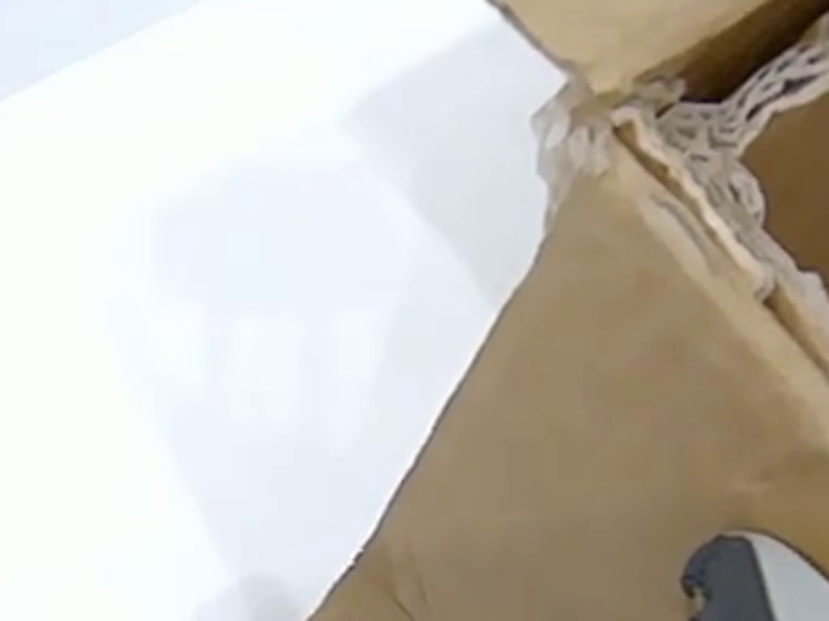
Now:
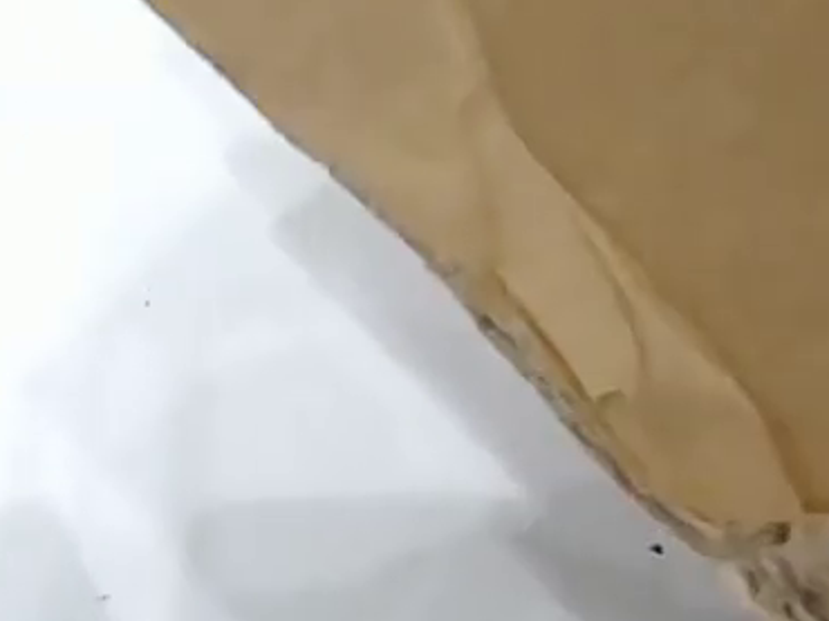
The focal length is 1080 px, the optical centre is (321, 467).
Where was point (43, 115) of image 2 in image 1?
[73, 586]
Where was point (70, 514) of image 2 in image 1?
out of view
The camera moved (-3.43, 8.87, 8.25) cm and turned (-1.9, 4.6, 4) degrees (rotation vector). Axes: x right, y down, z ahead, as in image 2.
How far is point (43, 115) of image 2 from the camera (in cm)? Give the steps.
Match in image 1: (73, 586)
Lens distortion: small
Without the rotation = (73, 586) rotated by (1.9, -4.6, -4) degrees = (-11, 572)
Parallax in y = 572 − 115 = 457 px
Pixels from centre = 572 − 467 = 105 px
Depth = (focal length × move down − pixels from centre × move ahead) / parallax = (1080 × 8.87 − 105 × 8.25) / 457 = (9579.6 − 866.25) / 457 = 8713.35 / 457 = 19.1 cm
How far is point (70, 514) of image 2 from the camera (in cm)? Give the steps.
Match in image 1: out of view, so can't triangulate
Estimated depth ≈ 16.6 cm
